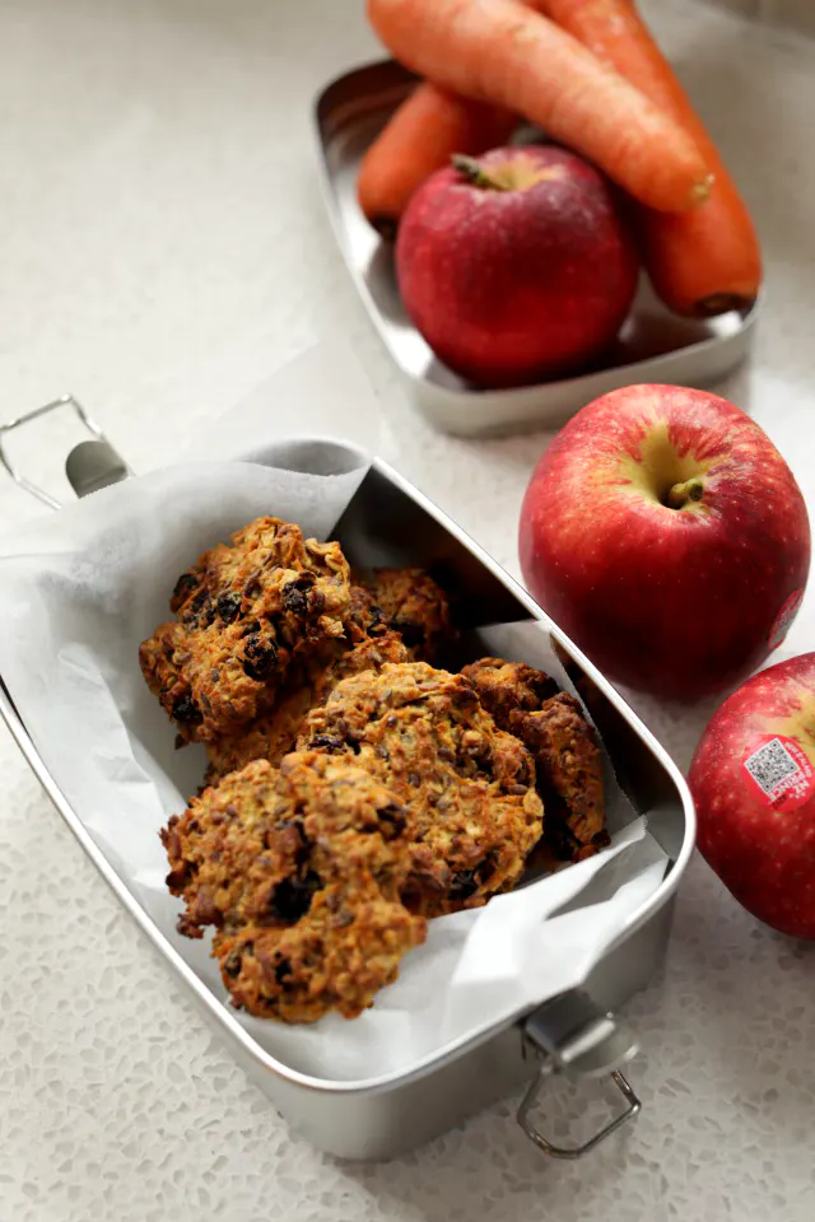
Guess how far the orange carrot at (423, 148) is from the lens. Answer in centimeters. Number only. 65
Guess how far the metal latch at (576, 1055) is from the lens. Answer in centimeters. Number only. 43
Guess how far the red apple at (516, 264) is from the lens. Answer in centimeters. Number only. 59
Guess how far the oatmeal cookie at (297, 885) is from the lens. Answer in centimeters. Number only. 44
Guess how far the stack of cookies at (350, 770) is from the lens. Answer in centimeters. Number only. 45
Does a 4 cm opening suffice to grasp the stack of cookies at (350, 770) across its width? No.
